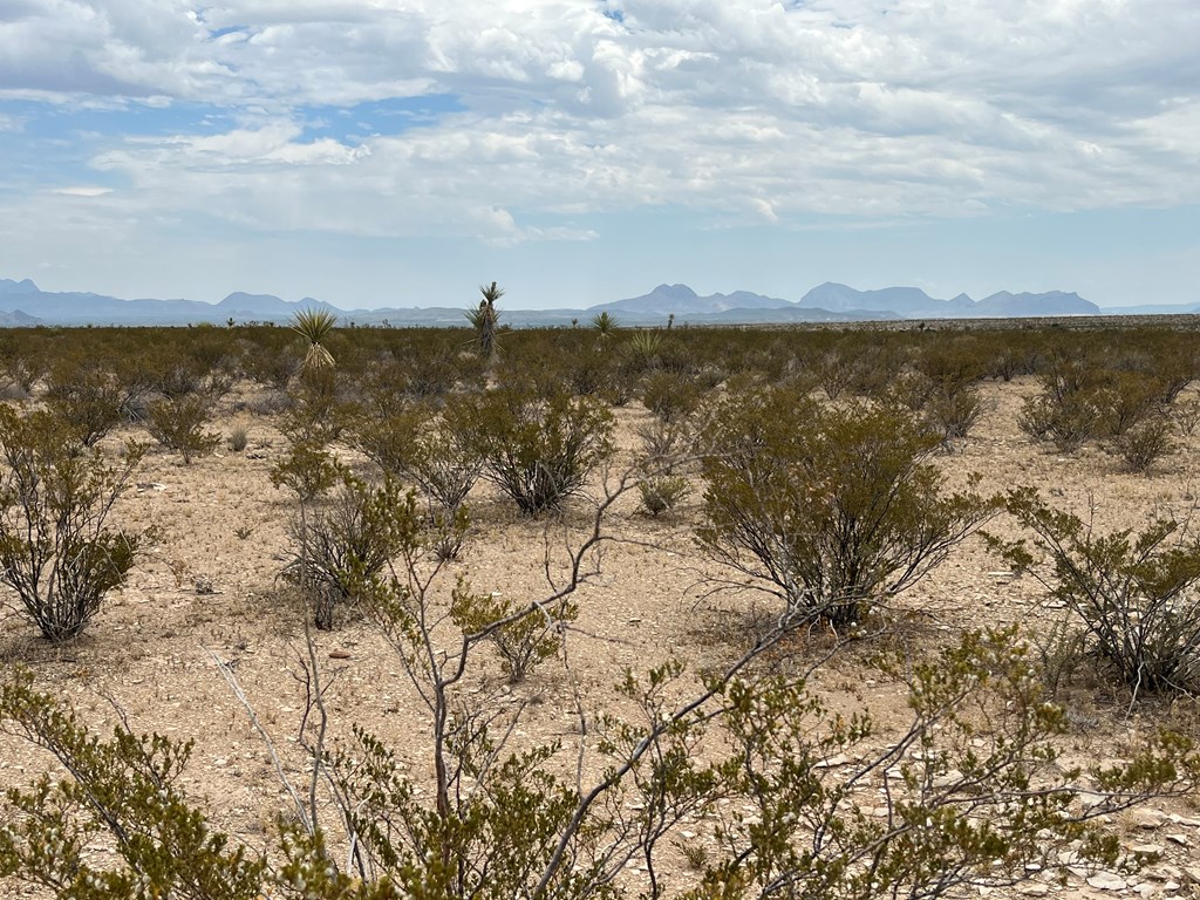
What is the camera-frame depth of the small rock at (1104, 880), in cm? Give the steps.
Edge pixels: (1085, 880), (1127, 884)
Physical size parallel to the image plane ≈ 19.1 cm
Size in the image = √((1127 − 1085)² + (884 − 880)²) = 42 px
Focal length ≈ 940 px
Depth = focal length × physical size / size in the image = 940 × 19.1 / 42 = 427.5 cm
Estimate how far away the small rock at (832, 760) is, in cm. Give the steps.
Edge pixels: (815, 766), (849, 757)
Physical size parallel to the image plane ≈ 20.5 cm
Size in the image = √((849 − 815)² + (766 − 757)²) = 35 px
Depth = focal length × physical size / size in the image = 940 × 20.5 / 35 = 550.6 cm
